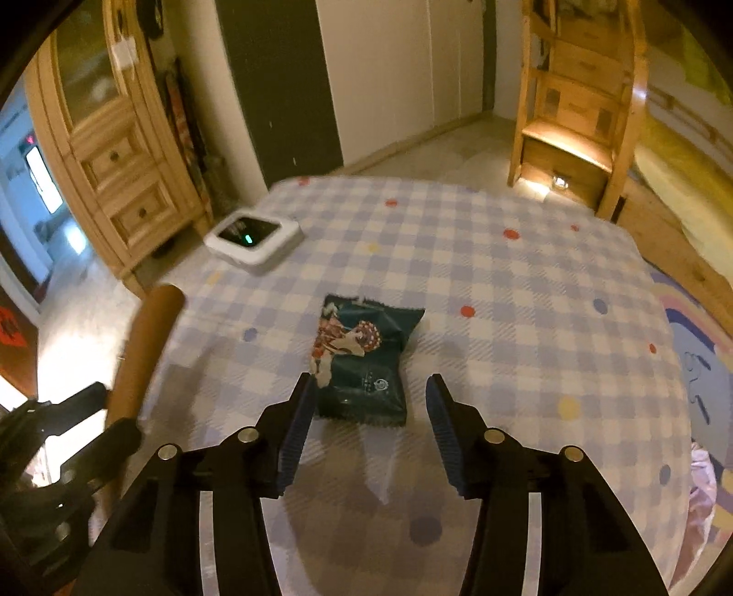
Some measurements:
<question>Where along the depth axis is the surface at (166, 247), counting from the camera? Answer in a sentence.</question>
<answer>I'd say 1.008 meters.</answer>
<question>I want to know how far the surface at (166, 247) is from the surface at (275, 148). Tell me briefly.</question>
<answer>Estimated: 0.676 meters.</answer>
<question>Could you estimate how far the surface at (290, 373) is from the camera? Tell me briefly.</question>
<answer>Roughly 0.157 meters.</answer>
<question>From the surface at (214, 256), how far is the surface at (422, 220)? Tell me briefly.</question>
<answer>Best guess: 0.198 meters.</answer>
